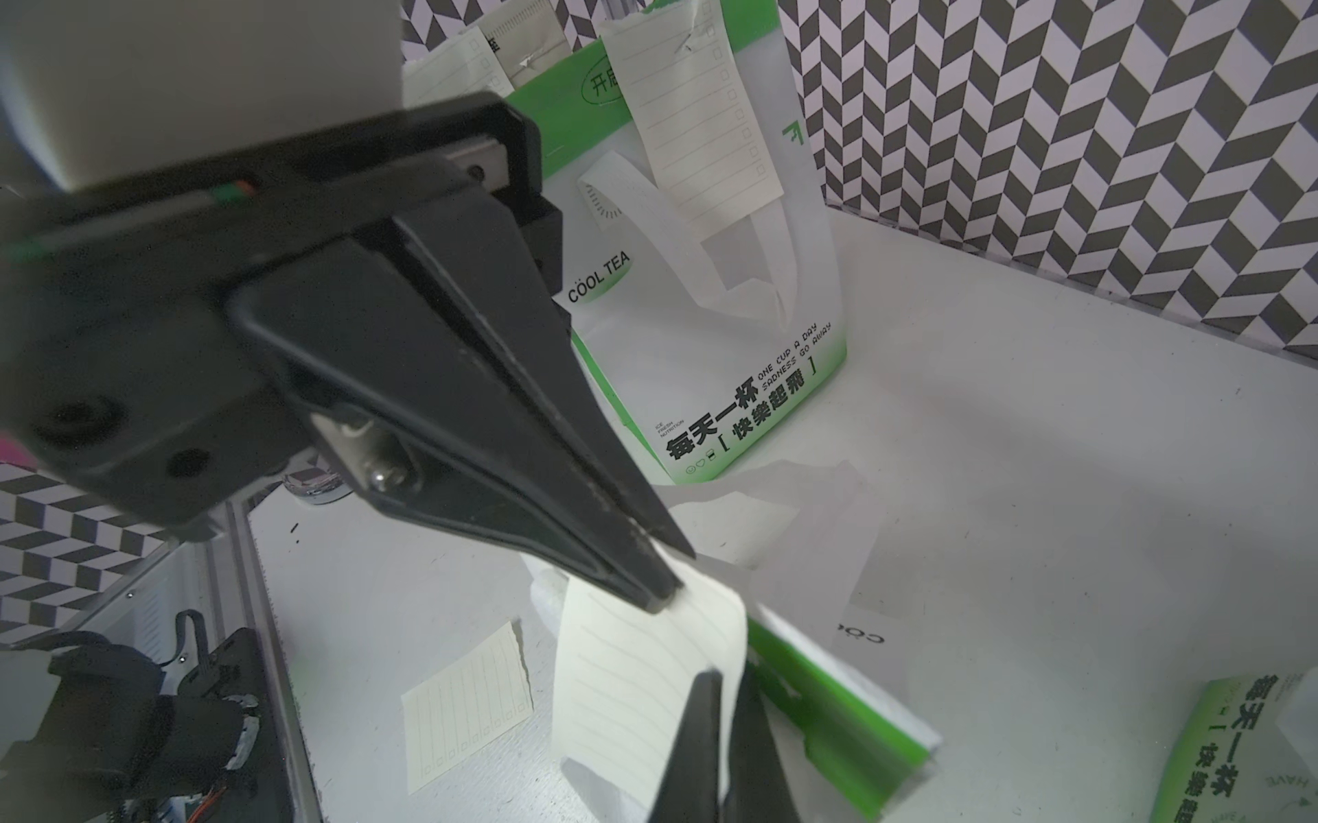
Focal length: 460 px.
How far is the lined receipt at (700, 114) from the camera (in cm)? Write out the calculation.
Actual span: about 6.2 cm
Opposite edges: (640, 135), (747, 98)
Span in the image = sqrt((747 - 640)^2 + (135 - 98)^2) = 113 px
Depth = focal length * actual span / span in the image = 460 * 6.2 / 113 = 25.2 cm
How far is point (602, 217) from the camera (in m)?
0.248
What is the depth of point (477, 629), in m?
0.379
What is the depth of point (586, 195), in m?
0.241
